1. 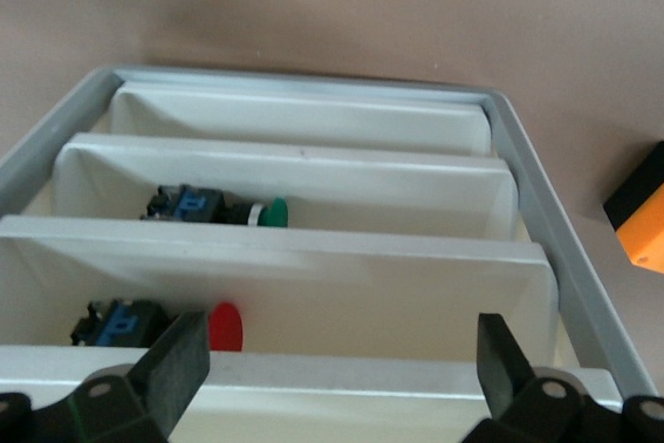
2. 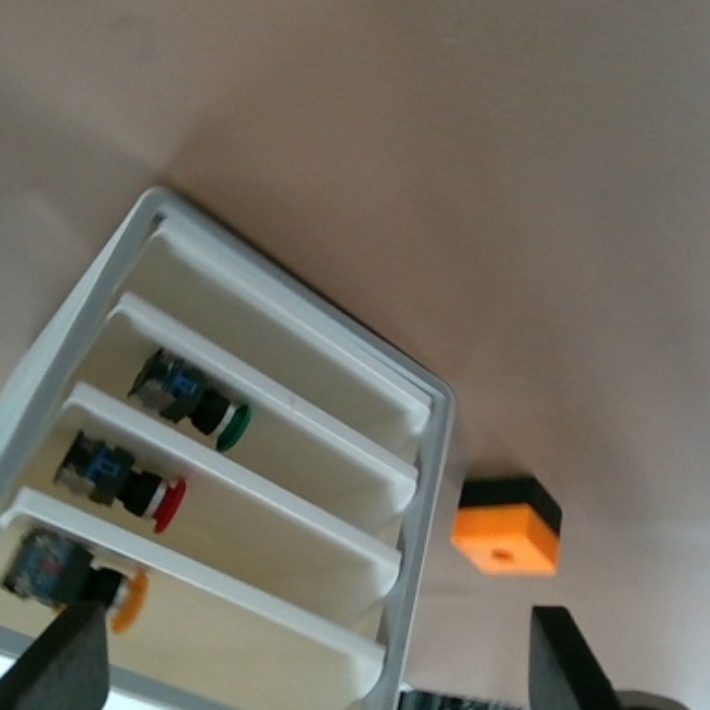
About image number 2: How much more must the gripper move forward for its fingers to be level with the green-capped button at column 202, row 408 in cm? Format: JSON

{"value_cm": 32.6}

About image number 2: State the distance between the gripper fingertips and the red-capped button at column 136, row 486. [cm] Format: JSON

{"value_cm": 32.5}

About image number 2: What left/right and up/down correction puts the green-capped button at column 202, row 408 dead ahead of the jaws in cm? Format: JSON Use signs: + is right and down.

{"right_cm": -9.9, "down_cm": -0.9}

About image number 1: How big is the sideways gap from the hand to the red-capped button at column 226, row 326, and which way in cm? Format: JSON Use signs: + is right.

{"right_cm": -6.3}

